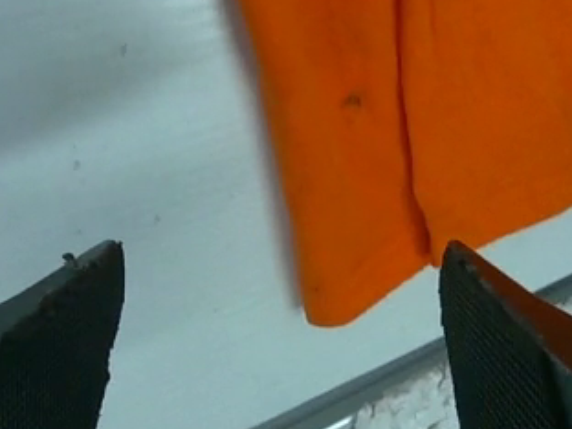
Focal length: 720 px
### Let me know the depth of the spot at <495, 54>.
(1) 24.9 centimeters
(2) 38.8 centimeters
1

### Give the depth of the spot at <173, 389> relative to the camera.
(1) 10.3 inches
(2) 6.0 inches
1

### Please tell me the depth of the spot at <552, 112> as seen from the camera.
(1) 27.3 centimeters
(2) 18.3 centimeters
1

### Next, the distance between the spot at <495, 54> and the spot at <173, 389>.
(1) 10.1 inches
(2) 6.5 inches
2

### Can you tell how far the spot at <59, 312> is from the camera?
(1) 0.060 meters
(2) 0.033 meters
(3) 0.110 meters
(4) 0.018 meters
3

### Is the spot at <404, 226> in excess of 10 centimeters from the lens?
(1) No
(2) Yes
2

